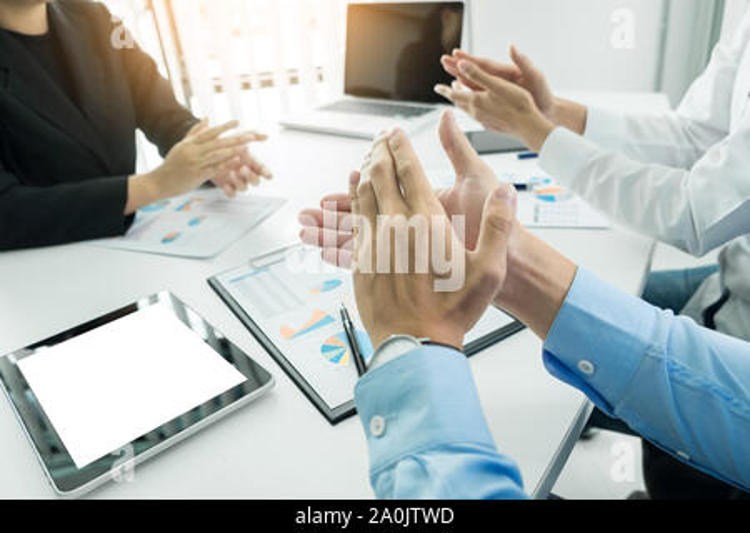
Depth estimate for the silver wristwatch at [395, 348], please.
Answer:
approximately 54.6 cm
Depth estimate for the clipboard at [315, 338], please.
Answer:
approximately 72.0 cm
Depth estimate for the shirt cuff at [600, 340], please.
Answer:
approximately 64.4 cm
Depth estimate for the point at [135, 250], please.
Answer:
approximately 94.0 cm
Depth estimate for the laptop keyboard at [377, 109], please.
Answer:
approximately 154.2 cm
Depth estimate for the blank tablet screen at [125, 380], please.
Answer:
approximately 66.0 cm
